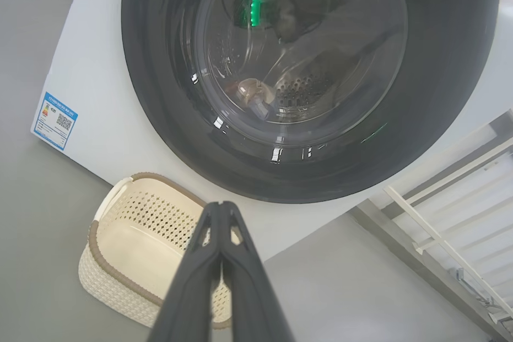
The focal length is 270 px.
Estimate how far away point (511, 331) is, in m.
1.54
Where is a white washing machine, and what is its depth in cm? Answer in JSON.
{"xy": [318, 77], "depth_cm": 41.4}
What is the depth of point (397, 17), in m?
0.34
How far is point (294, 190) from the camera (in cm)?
48.0
